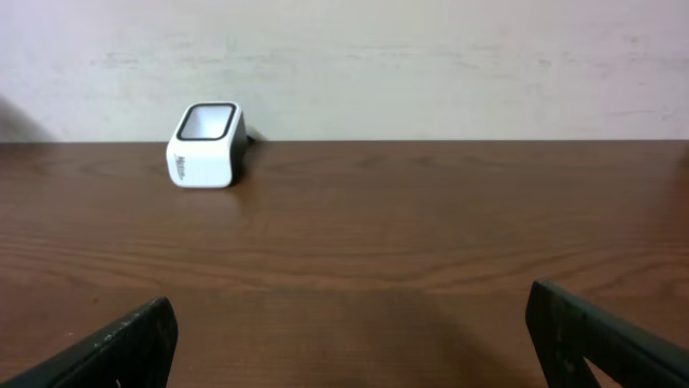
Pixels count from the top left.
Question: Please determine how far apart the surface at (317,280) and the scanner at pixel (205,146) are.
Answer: approximately 9.5 inches

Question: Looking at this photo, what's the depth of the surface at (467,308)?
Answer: approximately 11.8 inches

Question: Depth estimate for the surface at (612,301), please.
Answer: approximately 11.9 inches

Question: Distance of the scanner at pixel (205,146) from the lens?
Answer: approximately 17.8 inches

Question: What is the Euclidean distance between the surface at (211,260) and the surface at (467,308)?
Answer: approximately 9.9 inches

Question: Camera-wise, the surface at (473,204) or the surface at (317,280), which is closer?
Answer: the surface at (317,280)

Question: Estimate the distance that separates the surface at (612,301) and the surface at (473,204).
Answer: approximately 6.7 inches

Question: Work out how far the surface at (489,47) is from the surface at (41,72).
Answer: approximately 28.1 inches

